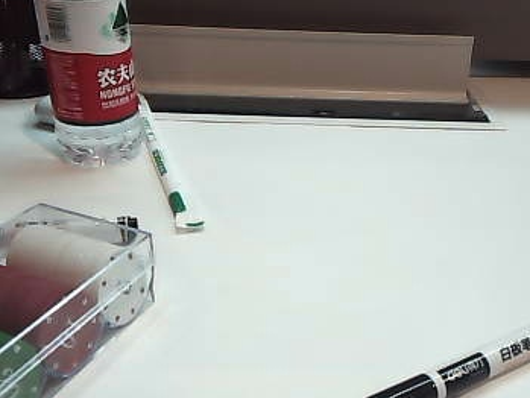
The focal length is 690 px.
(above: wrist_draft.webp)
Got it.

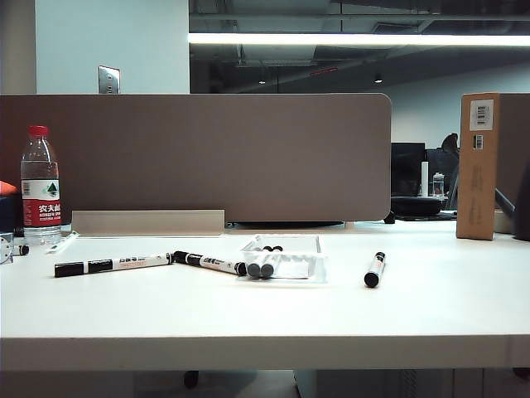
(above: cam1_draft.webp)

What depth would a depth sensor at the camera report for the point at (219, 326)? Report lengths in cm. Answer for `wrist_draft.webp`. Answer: 36.2
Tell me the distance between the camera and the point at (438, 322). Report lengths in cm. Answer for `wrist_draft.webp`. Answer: 36.5
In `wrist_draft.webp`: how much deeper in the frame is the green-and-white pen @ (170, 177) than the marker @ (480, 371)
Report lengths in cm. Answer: 18.9
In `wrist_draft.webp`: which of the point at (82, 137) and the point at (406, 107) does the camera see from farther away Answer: point at (406, 107)
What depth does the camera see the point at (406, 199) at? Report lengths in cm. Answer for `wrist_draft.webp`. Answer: 49.1
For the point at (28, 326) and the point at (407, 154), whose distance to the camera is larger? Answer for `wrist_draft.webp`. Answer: point at (407, 154)
